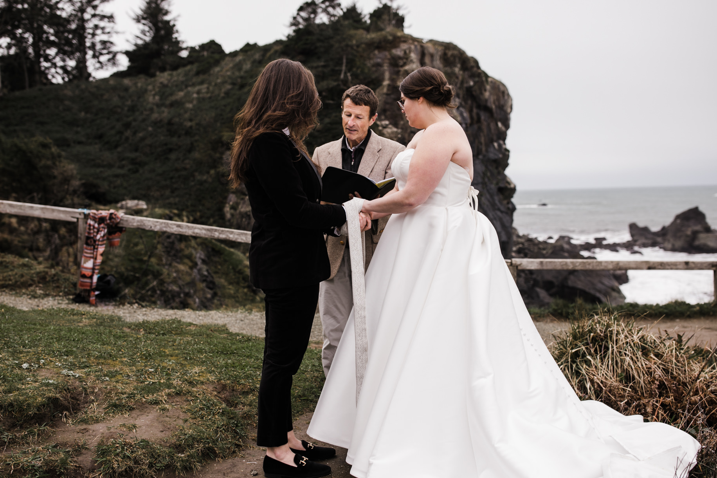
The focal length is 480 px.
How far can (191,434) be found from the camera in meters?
2.67

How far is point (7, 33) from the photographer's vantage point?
3012 cm

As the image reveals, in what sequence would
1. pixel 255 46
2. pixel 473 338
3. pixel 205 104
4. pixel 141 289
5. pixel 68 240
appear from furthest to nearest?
pixel 255 46 > pixel 205 104 > pixel 68 240 > pixel 141 289 > pixel 473 338

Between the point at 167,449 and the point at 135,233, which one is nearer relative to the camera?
the point at 167,449

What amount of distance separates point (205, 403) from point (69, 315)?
9.23ft

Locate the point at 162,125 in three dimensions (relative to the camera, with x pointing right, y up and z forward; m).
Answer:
(-9.89, 5.75, 24.46)

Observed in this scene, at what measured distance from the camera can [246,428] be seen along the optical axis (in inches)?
118

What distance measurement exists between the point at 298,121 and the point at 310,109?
0.08 m

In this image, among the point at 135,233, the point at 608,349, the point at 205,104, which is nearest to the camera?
the point at 608,349

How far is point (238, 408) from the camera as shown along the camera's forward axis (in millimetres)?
3203

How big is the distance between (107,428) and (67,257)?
26.7 feet

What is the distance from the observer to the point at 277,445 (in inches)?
97.2

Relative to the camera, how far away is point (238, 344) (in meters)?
4.62

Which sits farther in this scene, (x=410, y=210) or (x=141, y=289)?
(x=141, y=289)

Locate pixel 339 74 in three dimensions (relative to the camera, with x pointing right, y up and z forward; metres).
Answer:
(-0.79, 7.03, 20.74)

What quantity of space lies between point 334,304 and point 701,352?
3.10m

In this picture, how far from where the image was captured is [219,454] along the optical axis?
104 inches

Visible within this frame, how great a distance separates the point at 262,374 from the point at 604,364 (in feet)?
8.40

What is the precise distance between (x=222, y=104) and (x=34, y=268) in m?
17.8

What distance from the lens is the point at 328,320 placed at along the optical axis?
10.5ft

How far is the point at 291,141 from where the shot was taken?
2.33 metres

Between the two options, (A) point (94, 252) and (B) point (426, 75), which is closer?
(B) point (426, 75)

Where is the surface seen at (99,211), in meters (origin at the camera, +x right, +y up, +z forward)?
(-3.34, 0.35, 6.23)
